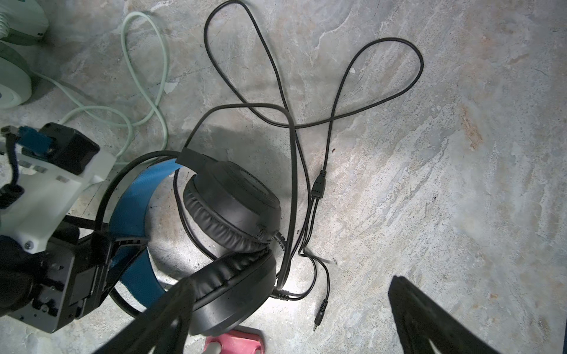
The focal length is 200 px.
The surface at [185, 125] lies at roughly 10.6 inches from the camera.
Between the surface at [147, 326] and the surface at [314, 170], the one that comes first in depth is the surface at [147, 326].
The camera's distance to the surface at [440, 174] comes out to 10.3 inches.
The straight-line distance between the surface at [70, 273] and the surface at [314, 170] is 9.6 inches.
The estimated depth of the surface at [187, 169] from the camera is 10.5 inches.
Of the surface at [328, 236] and the surface at [70, 273], the more distant from the viewpoint is the surface at [328, 236].
